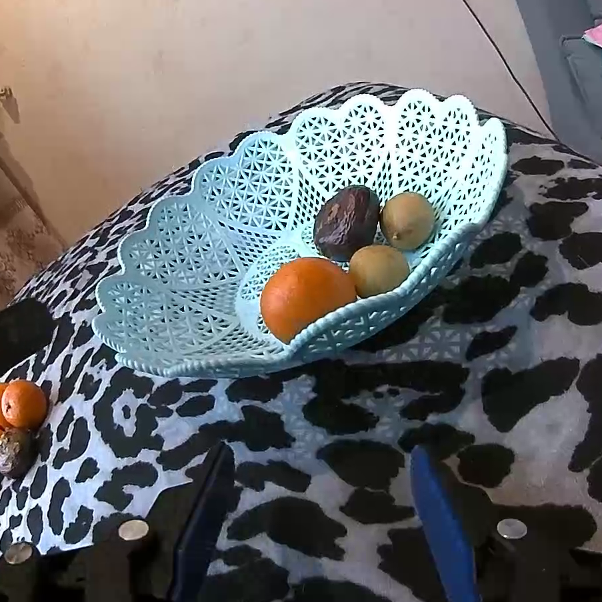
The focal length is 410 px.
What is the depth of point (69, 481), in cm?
19.9
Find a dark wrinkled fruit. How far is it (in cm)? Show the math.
Location: (347, 222)
Opposite edges: (315, 246), (378, 200)
Size in the image = √((378 − 315)² + (246 − 200)²) = 78 px
True size ≈ 3.8 cm
Depth = focal length × true size ÷ size in the image = 410 × 3.8 ÷ 78 = 20.0 cm
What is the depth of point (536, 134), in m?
0.229
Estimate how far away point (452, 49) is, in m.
0.933
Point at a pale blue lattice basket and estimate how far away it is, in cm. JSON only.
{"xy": [223, 245], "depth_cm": 26.0}
